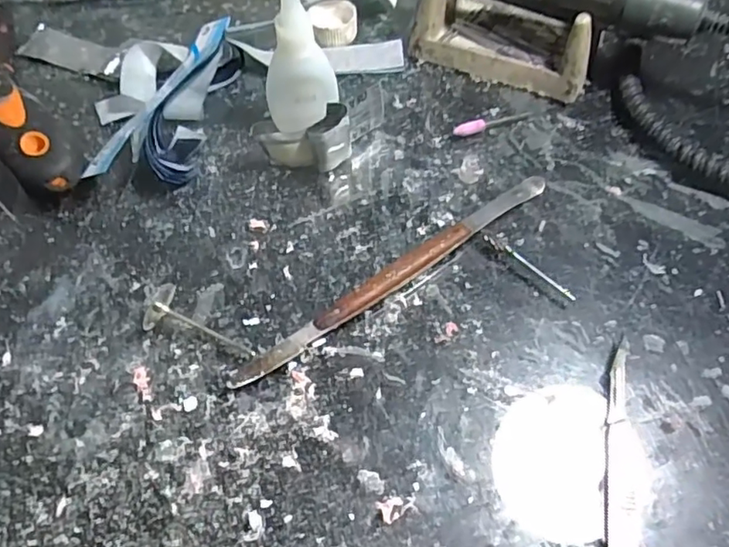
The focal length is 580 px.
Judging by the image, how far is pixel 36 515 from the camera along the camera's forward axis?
0.21 m

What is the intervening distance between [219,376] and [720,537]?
0.20 meters

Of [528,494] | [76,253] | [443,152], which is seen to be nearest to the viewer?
[528,494]

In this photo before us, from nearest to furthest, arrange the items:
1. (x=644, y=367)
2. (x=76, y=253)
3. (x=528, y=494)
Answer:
(x=528, y=494) < (x=644, y=367) < (x=76, y=253)

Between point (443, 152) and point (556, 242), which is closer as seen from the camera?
point (556, 242)

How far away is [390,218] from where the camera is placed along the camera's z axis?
0.923ft

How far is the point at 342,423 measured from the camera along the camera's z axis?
228 mm

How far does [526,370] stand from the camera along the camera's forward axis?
0.24 meters

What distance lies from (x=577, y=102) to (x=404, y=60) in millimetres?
101

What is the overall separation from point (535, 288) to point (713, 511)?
0.11m

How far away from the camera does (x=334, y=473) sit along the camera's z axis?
21.8 centimetres

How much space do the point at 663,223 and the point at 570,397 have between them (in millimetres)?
107

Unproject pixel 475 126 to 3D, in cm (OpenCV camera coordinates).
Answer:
(5.8, -7.7, 30.6)

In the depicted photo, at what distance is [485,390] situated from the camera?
0.767 ft

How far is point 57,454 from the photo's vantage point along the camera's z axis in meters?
0.22

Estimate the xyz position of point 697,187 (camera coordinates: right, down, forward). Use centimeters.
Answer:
(16.5, -4.2, 28.9)

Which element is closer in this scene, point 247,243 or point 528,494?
point 528,494

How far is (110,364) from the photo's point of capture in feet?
0.79

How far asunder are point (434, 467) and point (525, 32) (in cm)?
25.6

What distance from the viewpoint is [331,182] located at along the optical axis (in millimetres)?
294

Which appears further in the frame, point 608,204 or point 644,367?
point 608,204

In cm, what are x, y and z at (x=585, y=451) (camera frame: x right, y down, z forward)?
(8.4, 6.8, 21.9)
